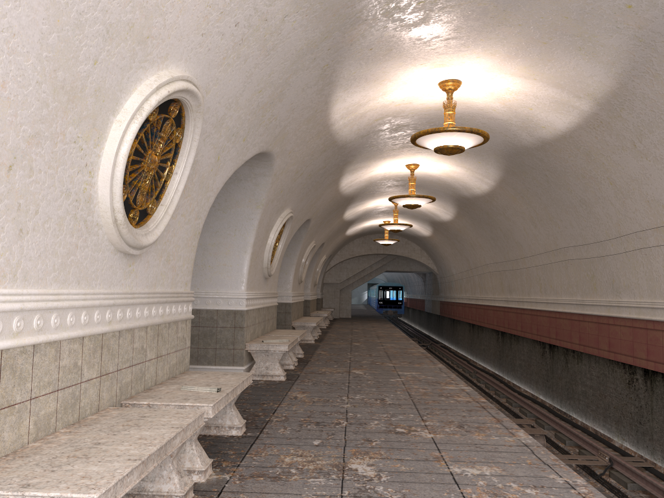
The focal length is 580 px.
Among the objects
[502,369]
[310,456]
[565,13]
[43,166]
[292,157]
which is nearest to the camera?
[43,166]

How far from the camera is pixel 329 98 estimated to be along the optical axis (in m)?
6.69

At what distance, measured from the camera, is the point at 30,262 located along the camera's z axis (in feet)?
8.81

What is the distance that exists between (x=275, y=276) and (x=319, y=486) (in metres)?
7.40

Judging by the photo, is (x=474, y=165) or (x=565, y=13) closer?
(x=565, y=13)

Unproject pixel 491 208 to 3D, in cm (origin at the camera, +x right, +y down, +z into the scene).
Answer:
(371, -94, 1334)

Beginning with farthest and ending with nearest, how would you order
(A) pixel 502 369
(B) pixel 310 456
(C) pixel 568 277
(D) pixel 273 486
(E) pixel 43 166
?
(A) pixel 502 369, (C) pixel 568 277, (B) pixel 310 456, (D) pixel 273 486, (E) pixel 43 166

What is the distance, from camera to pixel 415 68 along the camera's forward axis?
690 cm

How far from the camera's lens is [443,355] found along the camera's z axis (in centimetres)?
2107

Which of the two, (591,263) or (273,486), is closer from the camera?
(273,486)

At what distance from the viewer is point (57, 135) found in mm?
2712

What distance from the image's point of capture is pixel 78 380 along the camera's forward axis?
3.19 m

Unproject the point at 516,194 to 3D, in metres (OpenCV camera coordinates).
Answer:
(3.64, -1.08, 11.35)

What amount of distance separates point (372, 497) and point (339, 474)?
0.47 metres

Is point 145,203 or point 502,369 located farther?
point 502,369

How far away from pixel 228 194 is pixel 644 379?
21.0 feet

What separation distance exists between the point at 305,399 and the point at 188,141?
3.63 metres

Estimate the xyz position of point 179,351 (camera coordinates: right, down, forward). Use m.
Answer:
(-1.33, 0.89, 5.04)

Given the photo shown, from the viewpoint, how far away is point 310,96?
625cm

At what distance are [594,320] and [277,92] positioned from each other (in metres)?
7.08

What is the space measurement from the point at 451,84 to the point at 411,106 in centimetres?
103

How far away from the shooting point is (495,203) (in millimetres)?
12804

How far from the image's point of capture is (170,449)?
2.90 m
